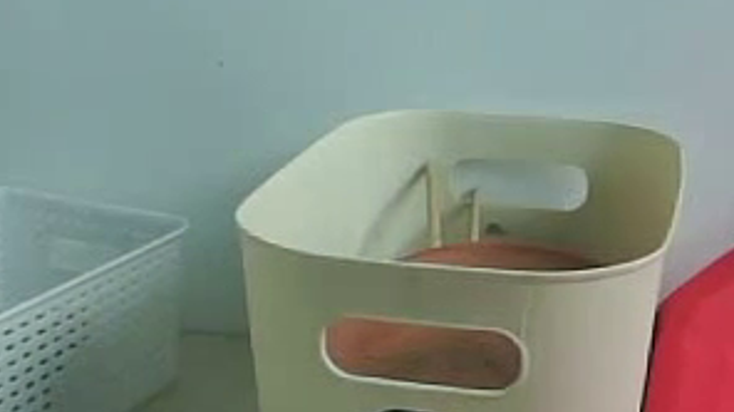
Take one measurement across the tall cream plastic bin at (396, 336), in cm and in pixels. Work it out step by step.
Actual size ≈ 15.6 cm
Opposite edges: (250, 332), (647, 344)
Apparent size = √((647 - 250)² + (344 - 332)²) = 397 px
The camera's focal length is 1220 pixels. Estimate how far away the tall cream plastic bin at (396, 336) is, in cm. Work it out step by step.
Distance from the camera = focal length · actual size / apparent size = 1220 · 15.6 / 397 = 47.9 cm
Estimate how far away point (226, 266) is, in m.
0.73
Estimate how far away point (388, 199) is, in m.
0.67
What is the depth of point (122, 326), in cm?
61.7
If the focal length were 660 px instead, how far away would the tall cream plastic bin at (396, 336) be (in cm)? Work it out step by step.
Distance from the camera = focal length · actual size / apparent size = 660 · 15.6 / 397 = 25.9 cm
